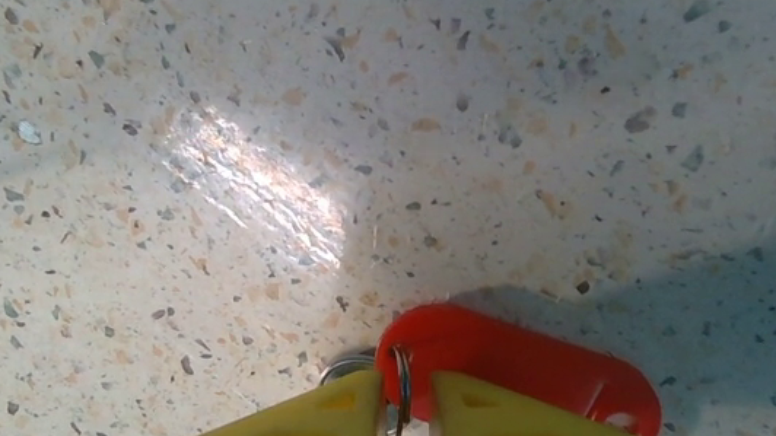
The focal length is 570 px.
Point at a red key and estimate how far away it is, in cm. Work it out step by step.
Location: (514, 366)
Opposite edges: (375, 356), (646, 379)
Span in the image = √((646 - 375)² + (379 - 356)²) = 272 px
Physical span ≈ 4.5 cm
Depth = focal length · physical span / span in the image = 570 · 4.5 / 272 = 9.4 cm
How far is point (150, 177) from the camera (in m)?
0.100
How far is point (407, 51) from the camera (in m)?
0.086
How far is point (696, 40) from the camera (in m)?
0.078
